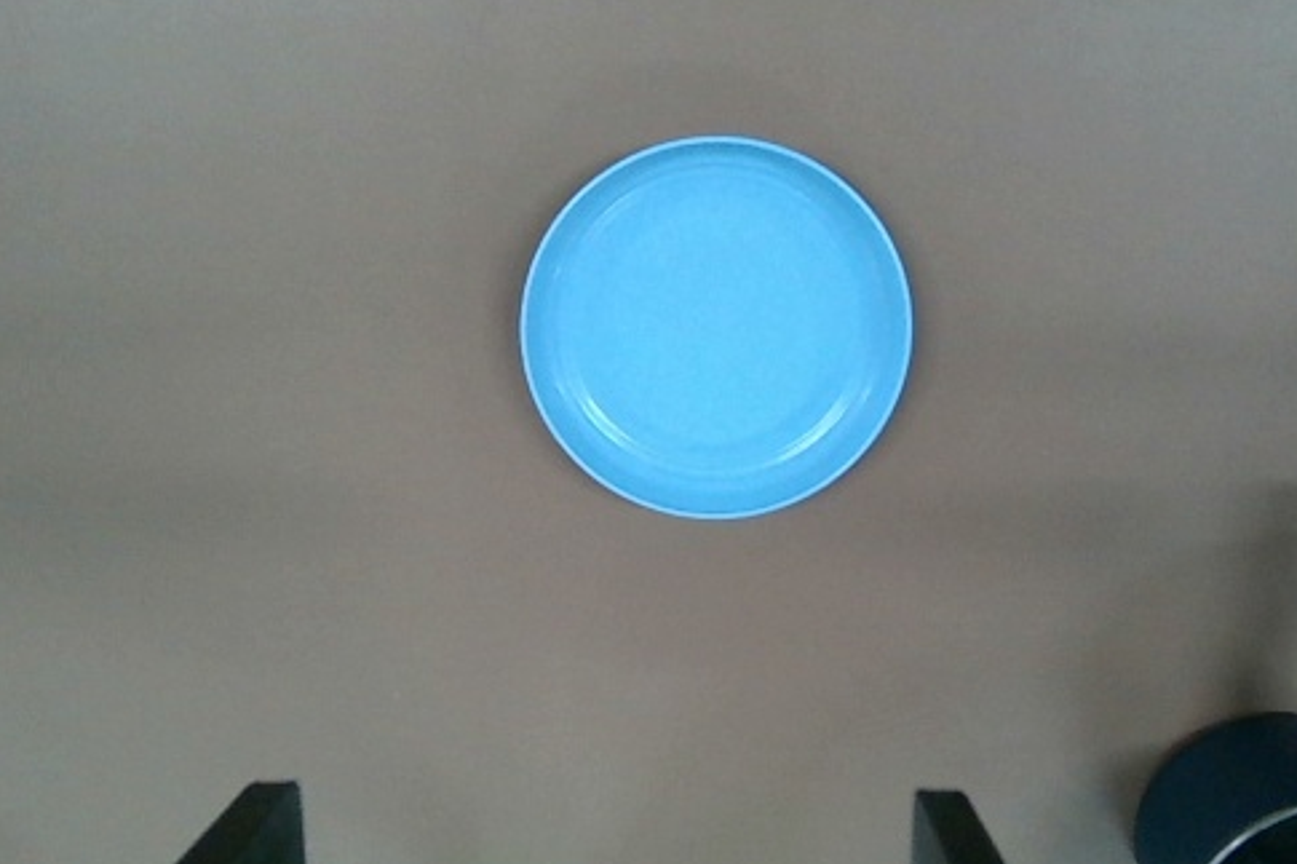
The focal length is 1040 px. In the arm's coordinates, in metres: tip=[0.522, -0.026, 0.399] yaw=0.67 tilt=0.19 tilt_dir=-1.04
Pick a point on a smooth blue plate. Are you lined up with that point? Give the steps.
Smooth blue plate: at (718, 327)
Going straight down, the gripper lands at: (676, 327)
Offset right in the image ≈ 0.023 m
Offset up in the image ≈ 0.000 m
Image right, in the arm's axes = (cos(yaw), sin(yaw)) = (cos(0.67), sin(0.67)) = (0.784, 0.621)
Image up, in the arm's axes = (-sin(yaw), cos(yaw)) = (-0.621, 0.784)
Move = offset right × image right + offset up × image up = 0.023 × (0.784, 0.621) + 0.000 × (-0.621, 0.784) = (0.018, 0.014) m
Target = tip + move = (0.522, -0.026) + (0.018, 0.014) = (0.540, -0.012) m
Distance to move = √(0.018² + 0.014²) = 0.023 m
Lined up (within 0.02 m)? 0.023 ≥ 0.02, so no
